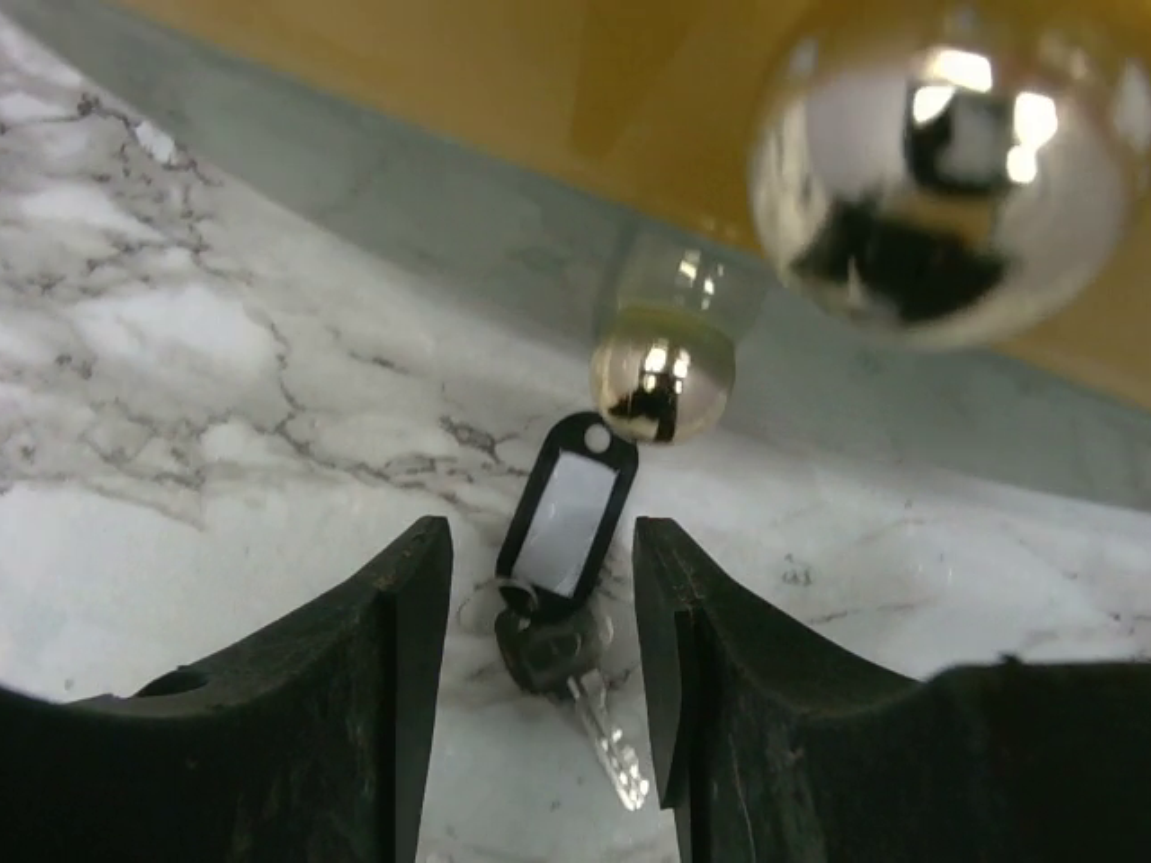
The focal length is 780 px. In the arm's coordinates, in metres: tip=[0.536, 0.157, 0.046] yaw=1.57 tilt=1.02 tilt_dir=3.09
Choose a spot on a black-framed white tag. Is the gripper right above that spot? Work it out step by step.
Black-framed white tag: at (574, 504)
Where the gripper would land: (538, 535)
Offset right in the picture ≈ 0.008 m
Offset up in the picture ≈ 0.007 m
Picture right, in the arm's axes = (cos(yaw), sin(yaw)) = (cos(1.57), sin(1.57)) = (0.001, 1.000)
Picture up, in the arm's axes = (-sin(yaw), cos(yaw)) = (-1.000, 0.001)
Move = offset right × picture right + offset up × picture up = 0.008 × (0.001, 1.000) + 0.007 × (-1.000, 0.001) = (-0.007, 0.008) m
Target = tip + move = (0.536, 0.157) + (-0.007, 0.008) = (0.529, 0.165) m
Length of the move = √((-0.007)² + 0.008²) = 0.011 m
Lined up (within 0.02 m)? 0.011 < 0.02, so yes
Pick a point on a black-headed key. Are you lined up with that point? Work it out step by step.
Black-headed key: at (553, 651)
Where the gripper would land: (538, 535)
Offset right in the picture ≈ 0.003 m
Offset up in the picture ≈ -0.026 m
Picture right, in the arm's axes = (cos(yaw), sin(yaw)) = (cos(1.57), sin(1.57)) = (0.001, 1.000)
Picture up, in the arm's axes = (-sin(yaw), cos(yaw)) = (-1.000, 0.001)
Move = offset right × picture right + offset up × picture up = 0.003 × (0.001, 1.000) + (-0.026) × (-1.000, 0.001) = (0.026, 0.003) m
Target = tip + move = (0.536, 0.157) + (0.026, 0.003) = (0.562, 0.160) m
Length of the move = √(0.026² + 0.003²) = 0.026 m
Lined up (within 0.02 m)? 0.026 ≥ 0.02, so no
